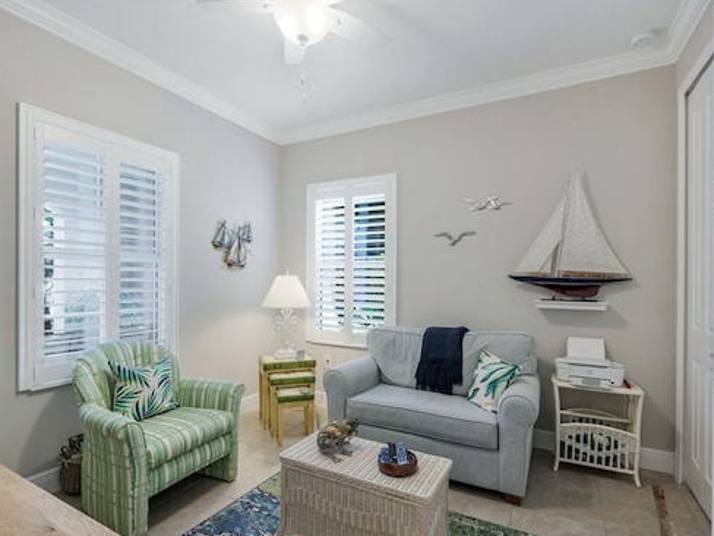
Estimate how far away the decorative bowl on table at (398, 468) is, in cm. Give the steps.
Opposite edges: (378, 468), (418, 462)
True size: about 18.1 cm
Apparent size = sqrt((418 - 378)^2 + (468 - 462)^2) = 40 px
Focal length: about 390 px
Distance from the camera = focal length * true size / apparent size = 390 * 18.1 / 40 = 176.5 cm
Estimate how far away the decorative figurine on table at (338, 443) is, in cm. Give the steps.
Opposite edges: (336, 421), (336, 461)
True size: about 20.6 cm
Apparent size = 461 - 421 = 40 px
Distance from the camera = focal length * true size / apparent size = 390 * 20.6 / 40 = 200.9 cm
